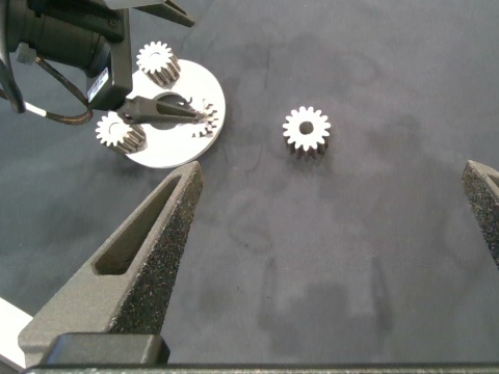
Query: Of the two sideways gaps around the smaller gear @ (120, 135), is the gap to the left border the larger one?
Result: No
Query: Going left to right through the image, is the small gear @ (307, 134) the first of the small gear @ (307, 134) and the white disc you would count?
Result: No
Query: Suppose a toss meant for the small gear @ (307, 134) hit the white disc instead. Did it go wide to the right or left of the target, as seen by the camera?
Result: Left
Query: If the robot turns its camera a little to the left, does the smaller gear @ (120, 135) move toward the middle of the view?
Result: Yes
